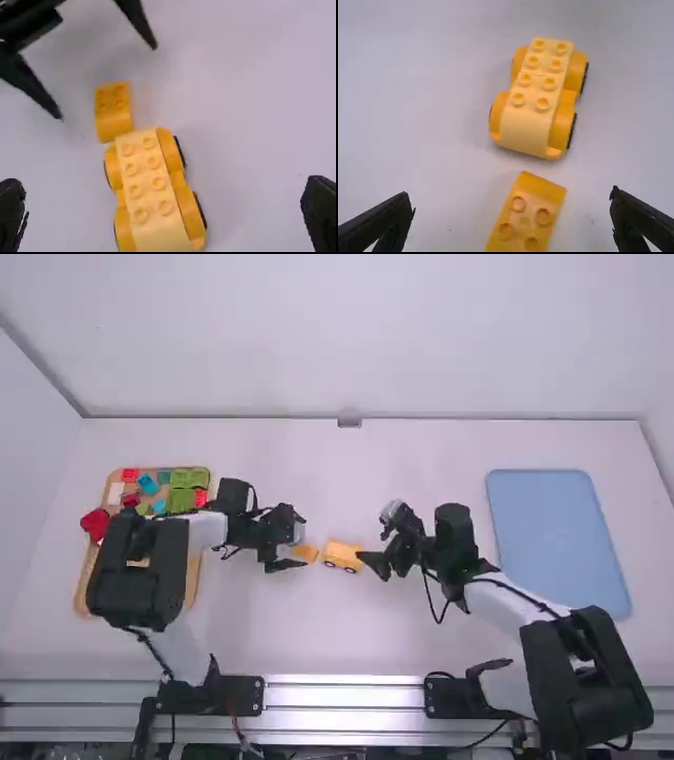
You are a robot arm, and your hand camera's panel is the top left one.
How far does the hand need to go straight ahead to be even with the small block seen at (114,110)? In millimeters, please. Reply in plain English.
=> For the fingertips to be even with the small block seen at (114,110), the arm must advance 156 mm.
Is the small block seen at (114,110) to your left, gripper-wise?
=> Yes.
